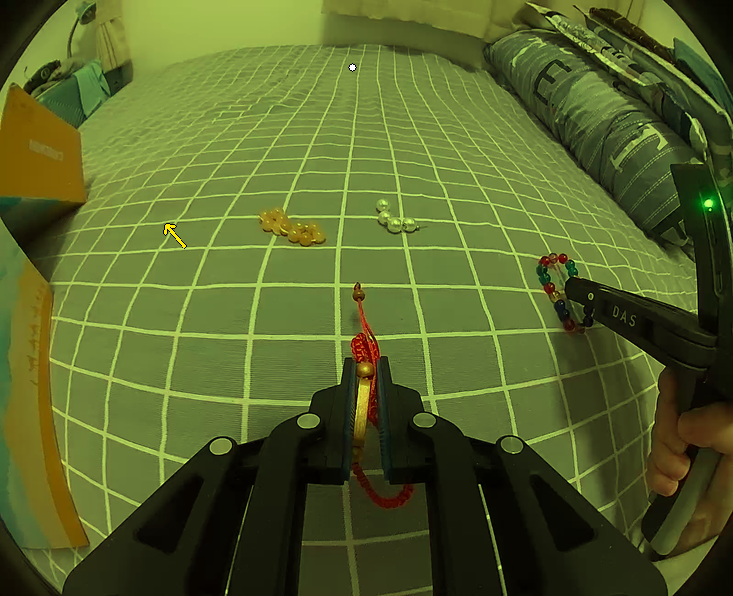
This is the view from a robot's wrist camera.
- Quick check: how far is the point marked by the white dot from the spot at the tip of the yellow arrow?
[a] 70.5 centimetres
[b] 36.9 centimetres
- a
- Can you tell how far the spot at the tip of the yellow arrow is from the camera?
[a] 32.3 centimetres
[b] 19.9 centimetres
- b
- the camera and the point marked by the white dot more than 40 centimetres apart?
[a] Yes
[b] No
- a
